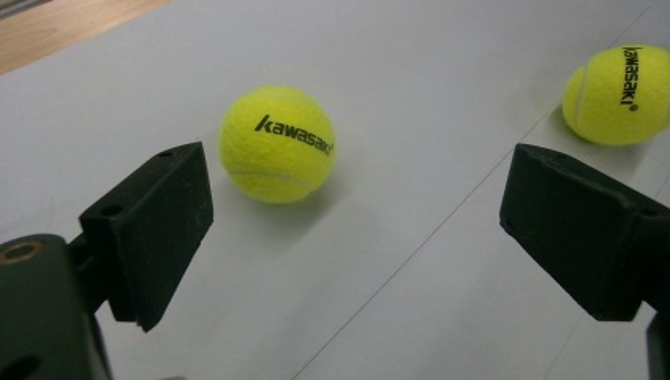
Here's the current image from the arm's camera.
Need depth of pixel (277, 344) from the camera.
around 17.6 centimeters
depth check: pixel (587, 53) vs pixel (62, 205), which is farther
pixel (587, 53)
Tell which is farther away: pixel (482, 203) or pixel (392, 333).
pixel (482, 203)
Pixel (277, 344) from pixel (482, 203), distance?
around 15.4 centimeters
